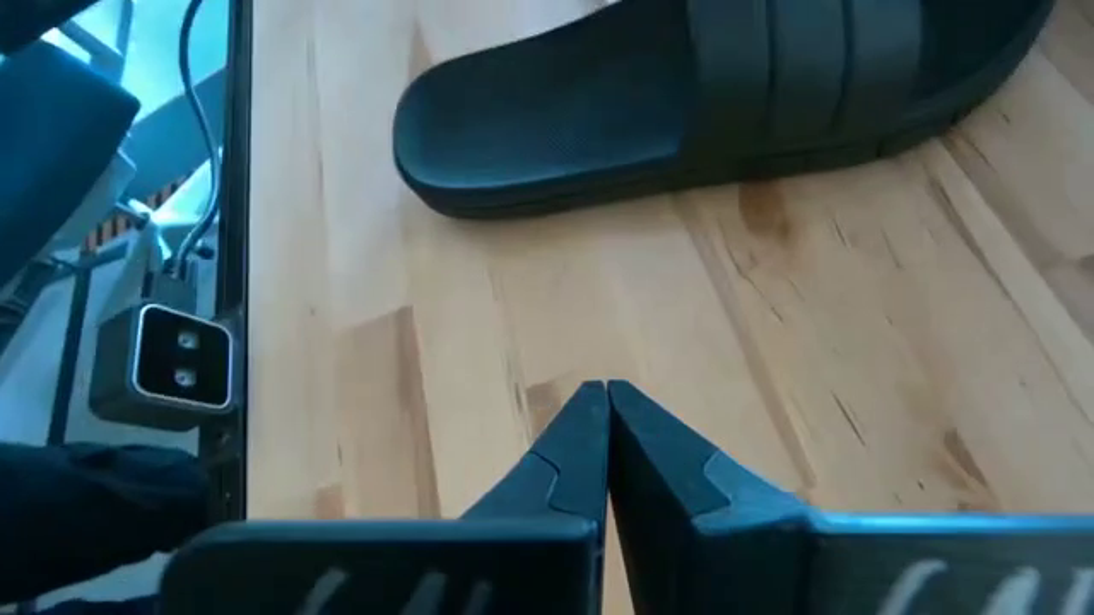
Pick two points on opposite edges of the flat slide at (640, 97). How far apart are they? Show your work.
True size ≈ 24.0 cm
Edge pixels: (392, 136), (1037, 36)
Apparent size = √((1037 - 392)² + (136 - 36)²) = 653 px
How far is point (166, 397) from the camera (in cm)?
22.9
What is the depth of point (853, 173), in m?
0.207
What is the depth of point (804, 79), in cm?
17.6
